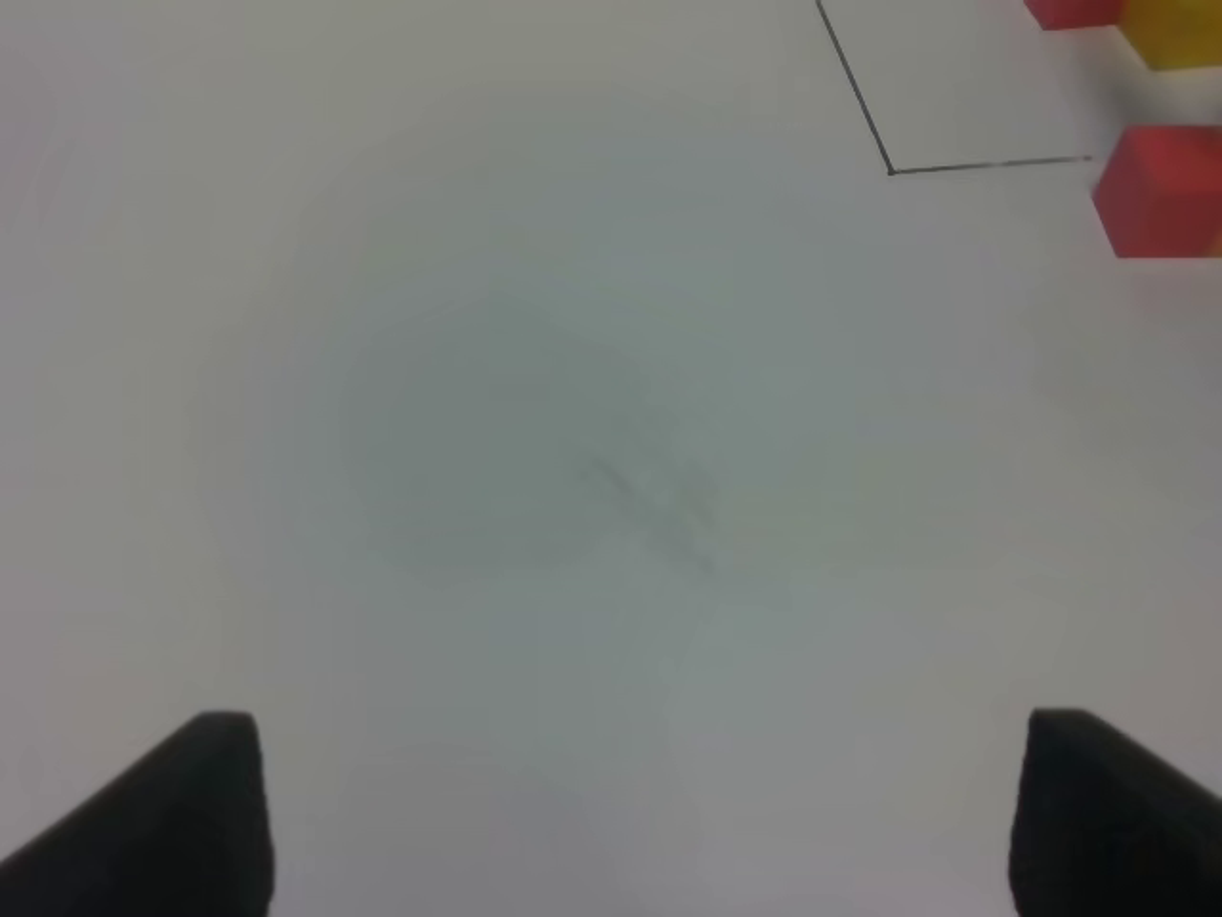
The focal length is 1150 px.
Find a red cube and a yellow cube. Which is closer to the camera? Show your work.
Red cube: pixel (1159, 190), depth ≈ 49.5 cm
Yellow cube: pixel (1173, 33), depth ≈ 58.7 cm
Comparison: 49.5 < 58.7
Answer: red cube
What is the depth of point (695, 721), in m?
0.371
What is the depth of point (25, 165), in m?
0.488
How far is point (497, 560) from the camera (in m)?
0.399
